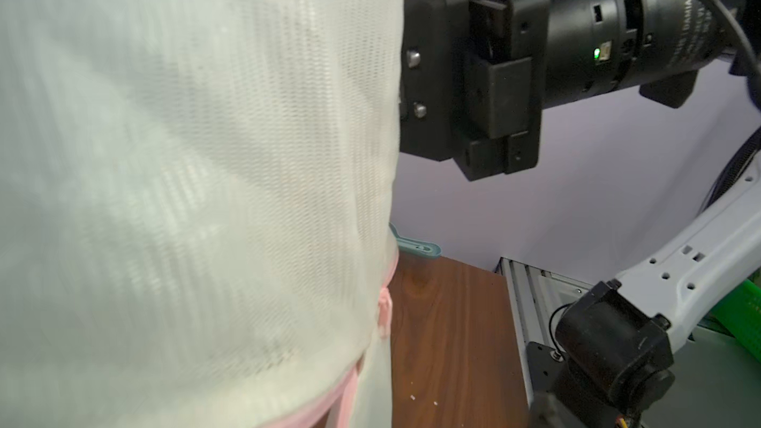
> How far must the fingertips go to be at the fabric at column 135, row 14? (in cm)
9.5 cm
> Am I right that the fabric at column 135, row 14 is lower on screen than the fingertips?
no
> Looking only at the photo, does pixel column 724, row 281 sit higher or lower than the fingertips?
higher
